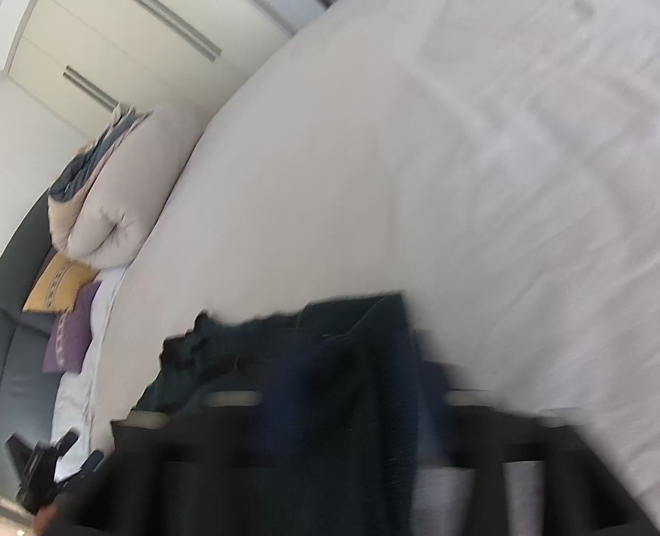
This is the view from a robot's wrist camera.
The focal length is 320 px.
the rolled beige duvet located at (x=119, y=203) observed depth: 2.4 ft
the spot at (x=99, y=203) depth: 2.3 ft
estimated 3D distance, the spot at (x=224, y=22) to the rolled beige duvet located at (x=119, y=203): 4.3 ft
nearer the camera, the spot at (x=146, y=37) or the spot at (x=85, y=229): the spot at (x=85, y=229)
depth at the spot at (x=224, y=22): 4.3 ft
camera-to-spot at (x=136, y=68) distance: 4.9 ft
